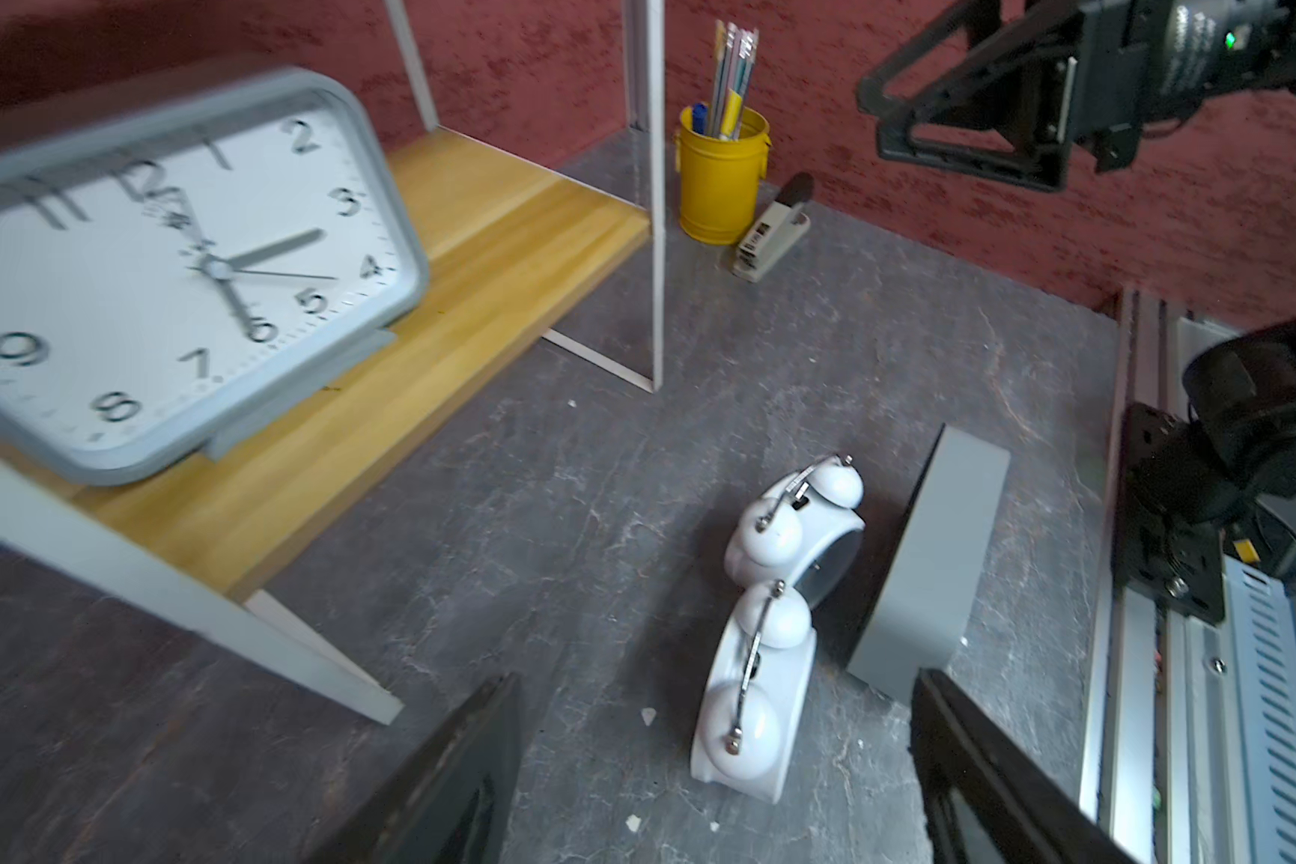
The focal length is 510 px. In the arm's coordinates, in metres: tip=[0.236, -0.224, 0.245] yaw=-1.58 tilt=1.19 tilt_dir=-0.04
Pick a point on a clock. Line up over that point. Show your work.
Clock: at (212, 257)
Spot straight below the gripper: (680, 820)
Error right in the picture ≈ -0.187 m
Error up in the picture ≈ 0.139 m
Picture right, in the arm's axes = (cos(yaw), sin(yaw)) = (cos(-1.58), sin(-1.58)) = (-0.009, -1.000)
Picture up, in the arm's axes = (-sin(yaw), cos(yaw)) = (1.000, -0.009)
Move = error right · picture right + error up · picture up = -0.187 · (-0.009, -1.000) + 0.139 · (1.000, -0.009) = (0.141, 0.186) m
Goal = tip + move = (0.236, -0.224) + (0.141, 0.186) = (0.377, -0.038) m
Length of the move = √(0.141² + 0.186²) = 0.233 m
Already lined up (within 0.02 m)? 0.233 ≥ 0.02, so no
